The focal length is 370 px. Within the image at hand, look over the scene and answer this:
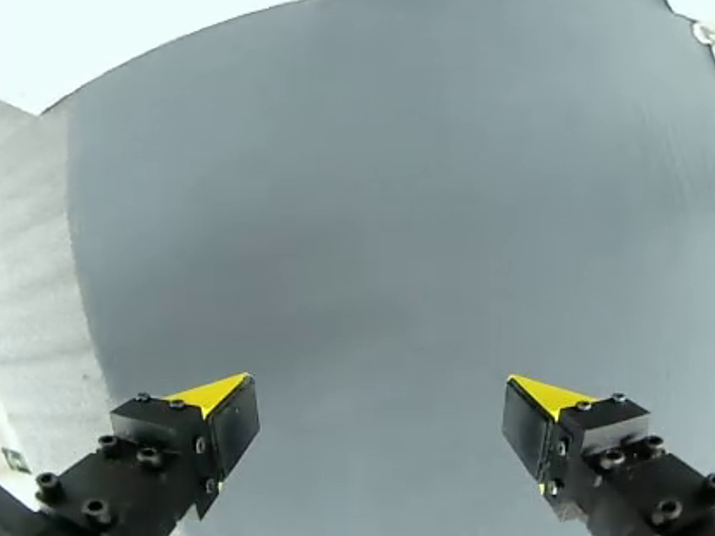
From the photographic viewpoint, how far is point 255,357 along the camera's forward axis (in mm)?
309

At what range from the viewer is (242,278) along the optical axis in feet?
1.010

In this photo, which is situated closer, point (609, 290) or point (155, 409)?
point (155, 409)

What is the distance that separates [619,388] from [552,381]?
10.2cm

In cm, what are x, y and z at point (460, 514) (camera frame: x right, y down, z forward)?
(10.6, 26.5, 31.4)

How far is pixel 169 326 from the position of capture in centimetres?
30.7

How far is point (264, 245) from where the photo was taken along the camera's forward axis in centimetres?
30.8

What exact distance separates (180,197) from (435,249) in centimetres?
23.7

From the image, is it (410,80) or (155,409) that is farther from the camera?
(410,80)

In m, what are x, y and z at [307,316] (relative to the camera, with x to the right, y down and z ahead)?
(-0.043, 0.041, 0.309)

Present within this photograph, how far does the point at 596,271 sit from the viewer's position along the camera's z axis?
314 mm

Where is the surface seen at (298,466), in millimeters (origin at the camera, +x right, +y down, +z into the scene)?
(-58, 190, 310)

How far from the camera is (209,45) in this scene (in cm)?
30.3

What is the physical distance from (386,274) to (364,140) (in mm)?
120

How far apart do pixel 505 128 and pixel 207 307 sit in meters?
0.323

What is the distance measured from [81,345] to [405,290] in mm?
347

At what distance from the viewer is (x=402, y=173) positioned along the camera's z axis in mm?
310

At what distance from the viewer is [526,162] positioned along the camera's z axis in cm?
31.1

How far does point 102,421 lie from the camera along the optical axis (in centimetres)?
30.8

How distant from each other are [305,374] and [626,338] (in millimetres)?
339
